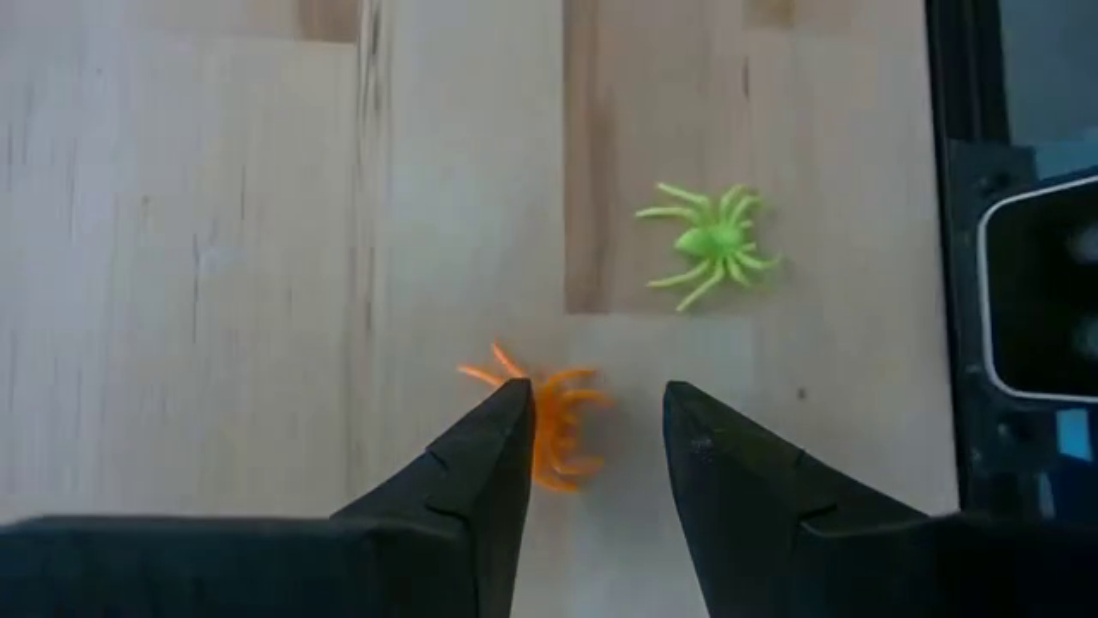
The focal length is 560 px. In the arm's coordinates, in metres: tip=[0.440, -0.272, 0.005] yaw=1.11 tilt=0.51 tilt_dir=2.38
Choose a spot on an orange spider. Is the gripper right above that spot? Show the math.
Orange spider: at (548, 418)
Spot straight below the gripper: (593, 409)
Error right in the image ≈ -0.009 m
Error up in the image ≈ -0.002 m
Image right, in the arm's axes = (cos(yaw), sin(yaw)) = (cos(1.11), sin(1.11)) = (0.445, 0.896)
Image up, in the arm's axes = (-sin(yaw), cos(yaw)) = (-0.896, 0.445)
Move = error right × image right + error up × image up = -0.009 × (0.445, 0.896) + (-0.002) × (-0.896, 0.445) = (-0.002, -0.009) m
Target = tip + move = (0.440, -0.272) + (-0.002, -0.009) = (0.438, -0.281) m
Distance to move = √((-0.002)² + (-0.009)²) = 0.009 m
Lined up (within 0.02 m)? 0.009 < 0.02, so yes
